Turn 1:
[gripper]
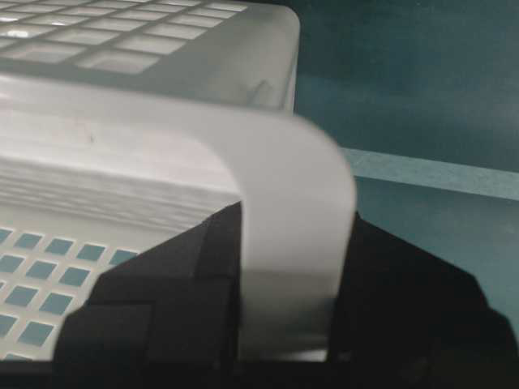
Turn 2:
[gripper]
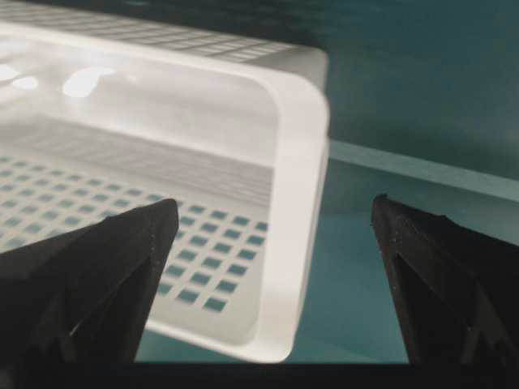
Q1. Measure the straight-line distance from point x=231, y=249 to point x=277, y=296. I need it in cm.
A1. Around 10.0 cm

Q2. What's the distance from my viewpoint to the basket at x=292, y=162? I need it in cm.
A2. Around 18.7 cm

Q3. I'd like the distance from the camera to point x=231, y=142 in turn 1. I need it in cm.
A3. Around 8.6 cm

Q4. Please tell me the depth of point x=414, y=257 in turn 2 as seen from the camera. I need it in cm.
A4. Around 12.1 cm

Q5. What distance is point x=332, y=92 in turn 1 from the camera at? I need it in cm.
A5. Around 19.3 cm

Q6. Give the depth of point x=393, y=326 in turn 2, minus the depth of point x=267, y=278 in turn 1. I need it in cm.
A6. 25.4 cm

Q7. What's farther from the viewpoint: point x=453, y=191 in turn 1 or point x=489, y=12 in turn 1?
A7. Point x=453, y=191 in turn 1

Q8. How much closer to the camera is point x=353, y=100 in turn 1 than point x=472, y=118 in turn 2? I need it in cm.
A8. 9.1 cm

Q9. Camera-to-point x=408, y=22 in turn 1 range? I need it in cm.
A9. Around 17.5 cm

